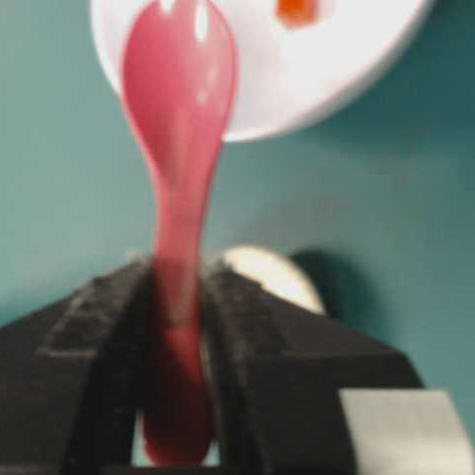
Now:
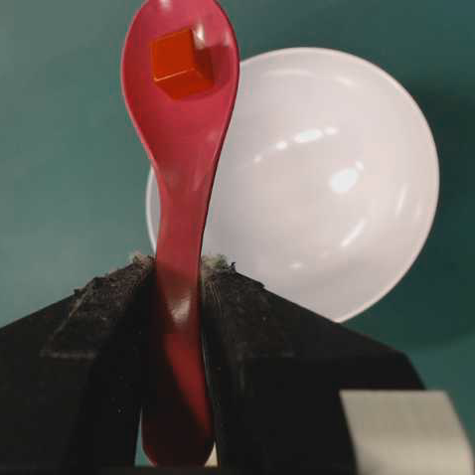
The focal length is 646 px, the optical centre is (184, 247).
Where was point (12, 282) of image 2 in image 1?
[5, 197]
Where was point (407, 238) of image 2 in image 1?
out of view
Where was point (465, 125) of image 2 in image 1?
out of view
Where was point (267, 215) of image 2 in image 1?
[259, 23]
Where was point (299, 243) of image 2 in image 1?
[303, 44]
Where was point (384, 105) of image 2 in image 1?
out of view
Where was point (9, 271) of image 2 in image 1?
[1, 187]
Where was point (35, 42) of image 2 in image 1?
out of view
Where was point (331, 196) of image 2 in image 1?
out of view
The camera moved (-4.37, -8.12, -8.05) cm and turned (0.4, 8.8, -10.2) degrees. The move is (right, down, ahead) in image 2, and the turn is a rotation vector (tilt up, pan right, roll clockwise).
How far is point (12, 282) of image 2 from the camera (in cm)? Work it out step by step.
In image 1: (5, 197)
Lens distortion: small
With the camera's turn undone = (5, 197) rotated by (-0.4, -8.8, 10.2) degrees = (-95, 157)
Parallax in y = 157 − 282 = -125 px
Pixels from centre = 157 − 247 = -90 px
Depth = (focal length × move down − pixels from centre × move ahead) ÷ parallax = (646 × (-8.12) − (-90) × (-8.05)) ÷ (-125) = (-5245.52 − 724.5) ÷ (-125) = -5970.02 ÷ (-125) = 47.8 cm
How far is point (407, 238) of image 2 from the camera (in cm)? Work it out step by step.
In image 1: out of view, so can't triangulate
Depth by eye ≈ 31.6 cm
